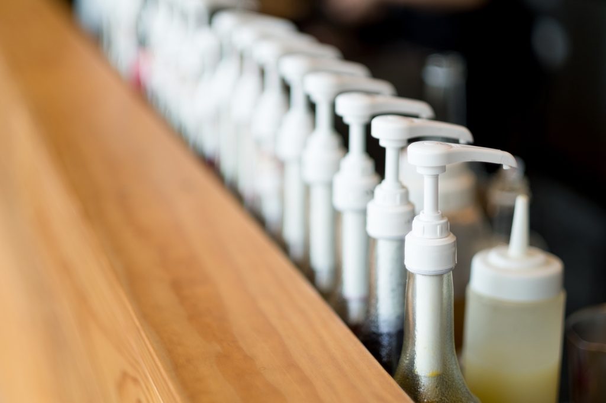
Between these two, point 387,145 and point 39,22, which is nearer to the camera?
point 387,145

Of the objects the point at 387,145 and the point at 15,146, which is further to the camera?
the point at 15,146

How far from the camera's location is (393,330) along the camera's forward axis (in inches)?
20.5

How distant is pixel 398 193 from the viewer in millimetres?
489

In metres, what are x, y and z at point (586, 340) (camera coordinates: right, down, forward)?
(0.25, 0.12, 0.66)

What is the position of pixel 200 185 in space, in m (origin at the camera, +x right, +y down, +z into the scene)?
(-0.12, -0.02, 0.84)

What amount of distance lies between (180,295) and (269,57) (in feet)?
0.80

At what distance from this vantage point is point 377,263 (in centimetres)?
52

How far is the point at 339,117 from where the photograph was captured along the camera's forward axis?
1275 mm

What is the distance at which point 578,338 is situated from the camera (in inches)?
25.3

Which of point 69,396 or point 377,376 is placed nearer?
point 377,376

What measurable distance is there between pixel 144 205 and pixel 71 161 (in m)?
0.20

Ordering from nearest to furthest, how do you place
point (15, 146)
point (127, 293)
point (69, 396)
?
1. point (127, 293)
2. point (69, 396)
3. point (15, 146)

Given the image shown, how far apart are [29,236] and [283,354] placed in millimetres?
836

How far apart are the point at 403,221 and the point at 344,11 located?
311cm

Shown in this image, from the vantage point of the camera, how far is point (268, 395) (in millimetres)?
437

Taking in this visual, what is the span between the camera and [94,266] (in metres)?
0.67

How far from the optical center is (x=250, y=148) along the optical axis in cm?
84

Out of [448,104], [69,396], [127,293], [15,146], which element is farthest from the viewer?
[448,104]

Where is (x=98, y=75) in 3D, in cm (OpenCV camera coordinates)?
(-40, -25, 145)

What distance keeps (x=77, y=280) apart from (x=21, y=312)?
1.96ft

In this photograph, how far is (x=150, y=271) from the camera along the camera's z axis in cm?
63

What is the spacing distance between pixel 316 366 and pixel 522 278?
164 mm
